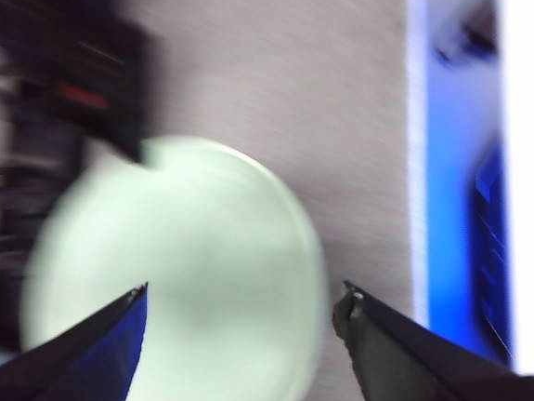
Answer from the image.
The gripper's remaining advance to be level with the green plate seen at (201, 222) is 7.2 inches.
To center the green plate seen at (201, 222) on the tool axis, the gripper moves 1.3 inches left and 1.9 inches down.
